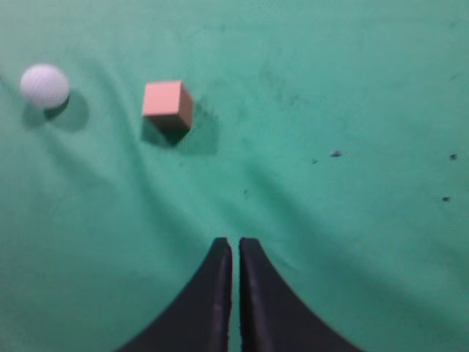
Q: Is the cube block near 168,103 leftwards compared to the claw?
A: Yes
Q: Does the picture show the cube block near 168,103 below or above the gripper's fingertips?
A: In the picture, the cube block near 168,103 is above the gripper's fingertips.
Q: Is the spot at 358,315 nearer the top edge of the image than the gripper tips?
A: No.
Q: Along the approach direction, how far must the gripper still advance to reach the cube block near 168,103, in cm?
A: Roughly 17.8 cm ahead of the tips.
